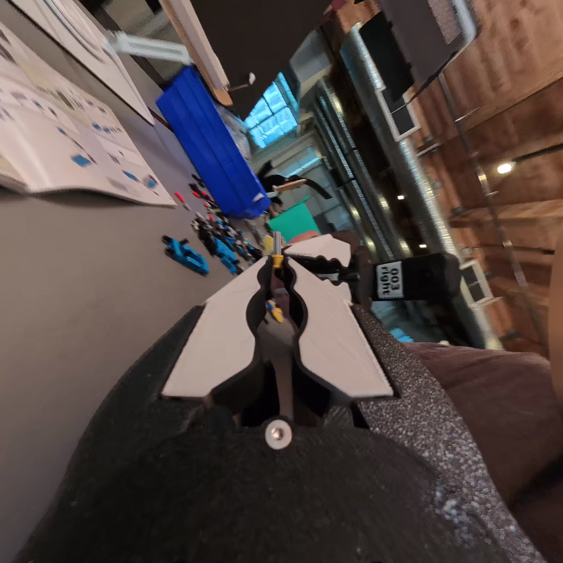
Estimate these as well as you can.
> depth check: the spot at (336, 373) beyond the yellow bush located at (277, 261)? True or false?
False
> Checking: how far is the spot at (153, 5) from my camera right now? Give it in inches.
57.6 in
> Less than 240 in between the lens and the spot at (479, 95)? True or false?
True
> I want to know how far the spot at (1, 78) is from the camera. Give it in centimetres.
13.8 cm
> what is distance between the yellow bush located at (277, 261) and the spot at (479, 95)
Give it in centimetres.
407.7 cm
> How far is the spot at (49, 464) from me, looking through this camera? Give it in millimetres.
87 mm
